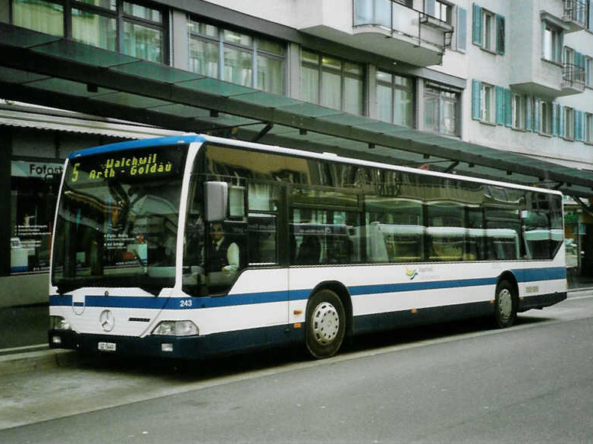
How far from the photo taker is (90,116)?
16509mm

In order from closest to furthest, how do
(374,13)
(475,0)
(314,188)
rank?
(314,188)
(374,13)
(475,0)

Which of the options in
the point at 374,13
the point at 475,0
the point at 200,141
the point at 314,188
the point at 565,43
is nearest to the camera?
the point at 200,141

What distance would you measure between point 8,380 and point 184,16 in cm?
1174

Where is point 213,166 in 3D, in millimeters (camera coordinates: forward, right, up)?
(9103, -964, 646)

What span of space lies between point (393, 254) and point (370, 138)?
479 cm

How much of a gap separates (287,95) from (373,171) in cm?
1036

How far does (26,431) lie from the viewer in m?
6.54

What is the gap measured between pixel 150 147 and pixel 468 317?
23.7 ft

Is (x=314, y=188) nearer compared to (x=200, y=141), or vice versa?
(x=200, y=141)

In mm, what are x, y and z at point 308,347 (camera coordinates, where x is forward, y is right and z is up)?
(10389, 162, -1660)

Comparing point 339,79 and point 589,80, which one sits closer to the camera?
point 339,79

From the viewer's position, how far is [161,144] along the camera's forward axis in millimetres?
9081

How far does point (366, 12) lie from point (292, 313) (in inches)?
583

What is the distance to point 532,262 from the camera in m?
15.9

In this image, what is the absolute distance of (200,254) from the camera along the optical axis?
28.8ft

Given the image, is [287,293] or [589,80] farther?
[589,80]

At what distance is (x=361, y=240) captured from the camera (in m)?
11.4

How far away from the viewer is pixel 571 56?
37.8 metres

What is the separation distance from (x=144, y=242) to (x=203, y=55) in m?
11.3

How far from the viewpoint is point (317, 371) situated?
9497 mm

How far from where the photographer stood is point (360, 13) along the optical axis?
22707 mm

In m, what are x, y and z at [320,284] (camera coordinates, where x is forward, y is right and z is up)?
(10.60, 0.33, -0.85)
